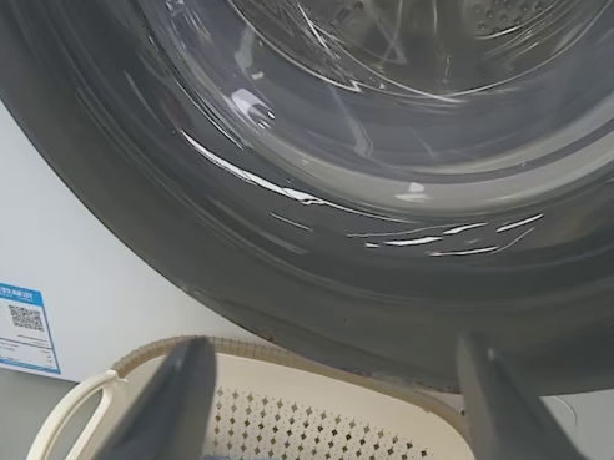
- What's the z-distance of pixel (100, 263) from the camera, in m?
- roughly 0.455 metres
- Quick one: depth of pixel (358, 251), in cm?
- roughly 36.9 centimetres
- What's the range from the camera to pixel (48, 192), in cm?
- roughly 41.8 centimetres
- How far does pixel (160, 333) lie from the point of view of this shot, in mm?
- roughly 493 millimetres
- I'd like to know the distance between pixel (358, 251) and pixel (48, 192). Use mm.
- roughly 211 millimetres
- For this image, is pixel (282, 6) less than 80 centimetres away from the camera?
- yes
